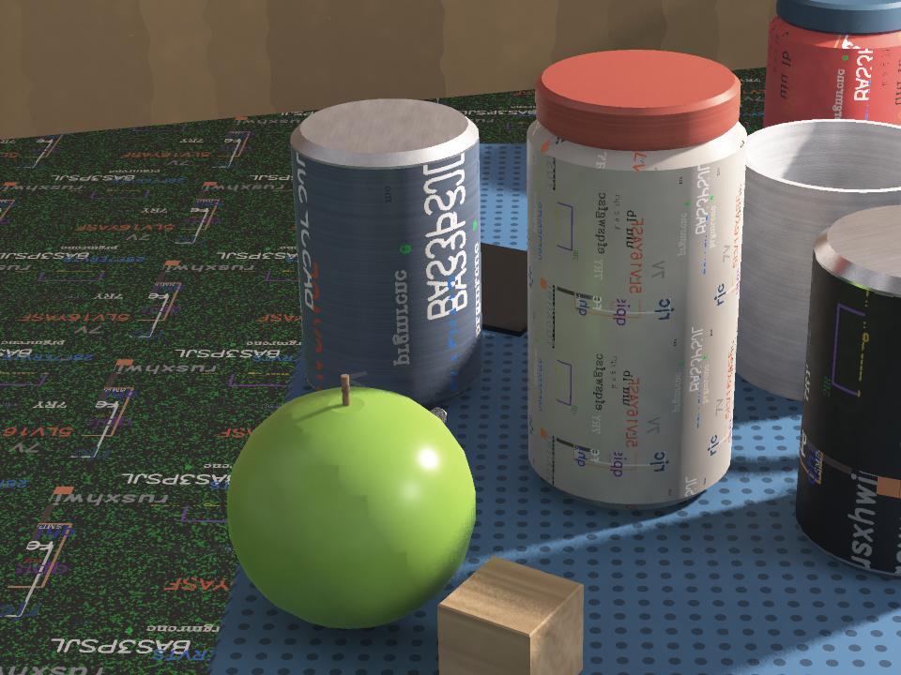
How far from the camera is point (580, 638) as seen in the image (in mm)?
565

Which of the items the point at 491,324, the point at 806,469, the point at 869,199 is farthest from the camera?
the point at 491,324

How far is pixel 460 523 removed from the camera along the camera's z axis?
575 millimetres

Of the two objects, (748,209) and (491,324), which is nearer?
(748,209)

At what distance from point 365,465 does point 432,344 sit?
167 mm

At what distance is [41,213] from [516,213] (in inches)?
101.22

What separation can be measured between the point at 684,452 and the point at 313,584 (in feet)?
0.51

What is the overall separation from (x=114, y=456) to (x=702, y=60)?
1982 mm

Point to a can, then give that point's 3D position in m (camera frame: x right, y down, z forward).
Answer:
(389, 247), at (-0.023, -0.034, 0.698)

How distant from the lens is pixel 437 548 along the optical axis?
56.7 cm

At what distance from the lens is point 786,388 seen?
0.73m

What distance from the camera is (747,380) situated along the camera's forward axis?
2.462ft

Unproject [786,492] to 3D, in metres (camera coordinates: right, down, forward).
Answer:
(0.123, 0.057, 0.669)

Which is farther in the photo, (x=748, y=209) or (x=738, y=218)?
(x=748, y=209)

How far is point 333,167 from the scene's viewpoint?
689 millimetres

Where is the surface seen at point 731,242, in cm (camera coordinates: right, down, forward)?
(9.7, -3.3, 62.7)

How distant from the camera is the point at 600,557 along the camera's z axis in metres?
0.63

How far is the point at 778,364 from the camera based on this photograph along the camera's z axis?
73.3 cm
